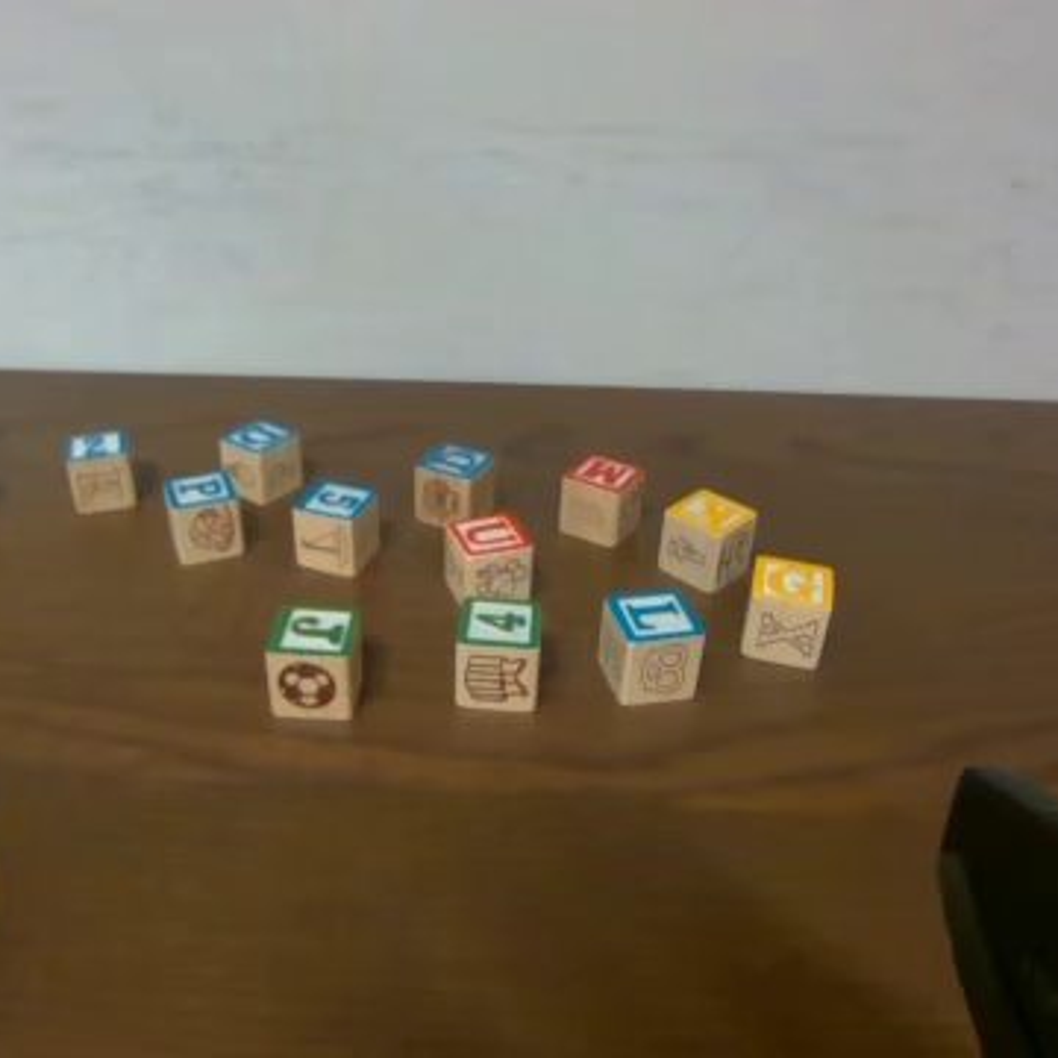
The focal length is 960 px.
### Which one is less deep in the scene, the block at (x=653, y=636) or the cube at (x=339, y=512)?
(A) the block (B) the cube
A

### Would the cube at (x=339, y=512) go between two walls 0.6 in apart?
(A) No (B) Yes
A

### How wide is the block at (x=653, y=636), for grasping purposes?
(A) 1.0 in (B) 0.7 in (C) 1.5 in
C

